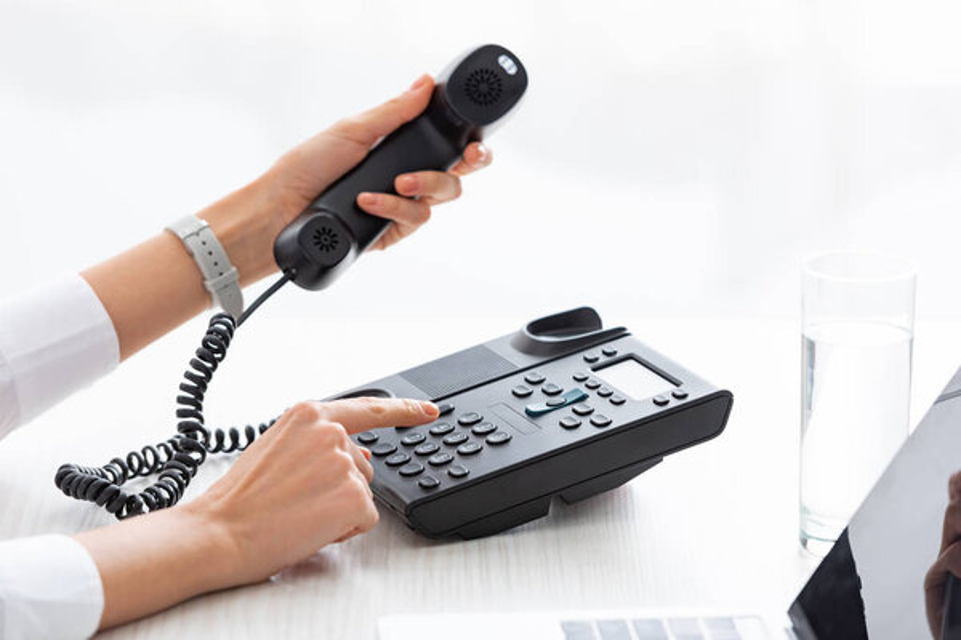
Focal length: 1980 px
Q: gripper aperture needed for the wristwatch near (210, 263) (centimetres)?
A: 1.9
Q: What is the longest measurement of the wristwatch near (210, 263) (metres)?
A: 0.072
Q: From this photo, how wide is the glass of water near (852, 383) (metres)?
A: 0.055
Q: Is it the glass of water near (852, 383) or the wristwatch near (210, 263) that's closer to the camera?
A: glass of water
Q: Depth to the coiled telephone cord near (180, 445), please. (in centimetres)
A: 111.1
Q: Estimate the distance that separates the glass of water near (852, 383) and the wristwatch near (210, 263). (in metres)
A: 0.450
